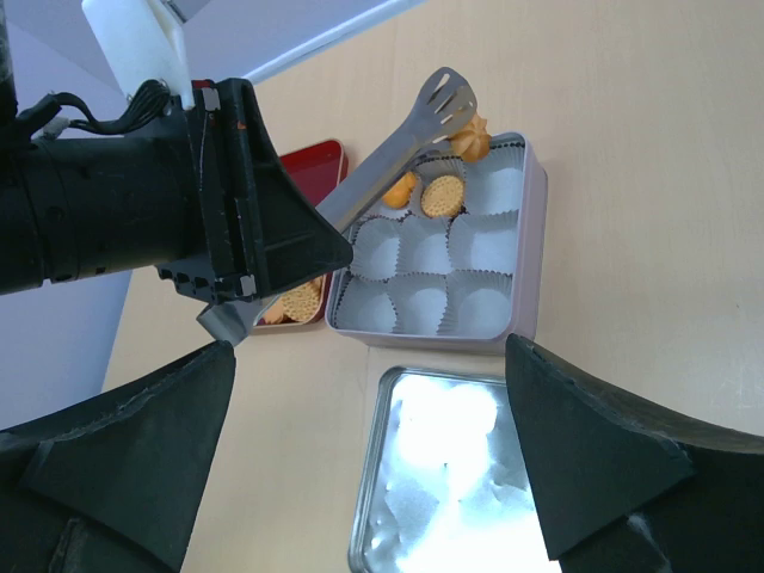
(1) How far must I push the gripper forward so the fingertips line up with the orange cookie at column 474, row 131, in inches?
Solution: Approx. 9.7 in.
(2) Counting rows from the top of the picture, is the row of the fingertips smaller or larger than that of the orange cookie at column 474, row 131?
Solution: Larger.
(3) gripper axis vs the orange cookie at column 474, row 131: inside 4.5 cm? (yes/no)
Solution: No.
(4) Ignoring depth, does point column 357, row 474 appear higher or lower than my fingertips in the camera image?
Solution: Lower.
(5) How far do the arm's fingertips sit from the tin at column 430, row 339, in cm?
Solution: Approx. 24.0 cm.
